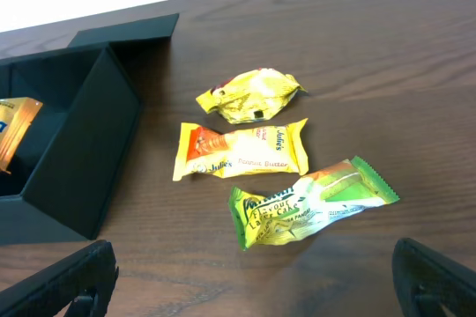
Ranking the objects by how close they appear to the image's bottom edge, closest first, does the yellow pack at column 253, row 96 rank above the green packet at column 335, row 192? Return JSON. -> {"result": "no"}
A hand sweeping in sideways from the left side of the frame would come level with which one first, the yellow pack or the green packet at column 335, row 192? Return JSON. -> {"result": "the yellow pack"}
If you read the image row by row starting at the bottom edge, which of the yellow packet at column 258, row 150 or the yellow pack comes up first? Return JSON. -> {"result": "the yellow packet"}
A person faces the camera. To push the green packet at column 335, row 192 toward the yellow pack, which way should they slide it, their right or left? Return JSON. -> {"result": "right"}
